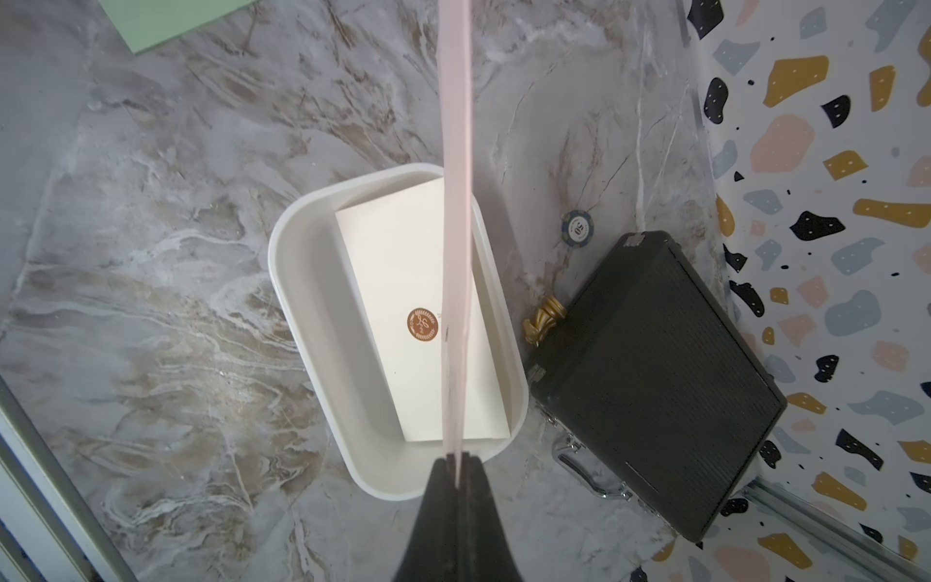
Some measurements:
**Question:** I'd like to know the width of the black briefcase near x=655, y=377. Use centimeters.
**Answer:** Just about 20.3 centimeters.

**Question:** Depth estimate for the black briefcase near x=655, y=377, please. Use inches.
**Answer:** The camera is 13.3 inches from the black briefcase near x=655, y=377.

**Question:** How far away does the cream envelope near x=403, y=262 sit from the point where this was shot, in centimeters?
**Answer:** About 28.0 centimeters.

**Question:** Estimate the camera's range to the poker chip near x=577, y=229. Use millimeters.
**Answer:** Estimated at 365 millimeters.

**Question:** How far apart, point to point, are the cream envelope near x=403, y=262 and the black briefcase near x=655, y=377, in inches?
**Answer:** My estimate is 11.0 inches.

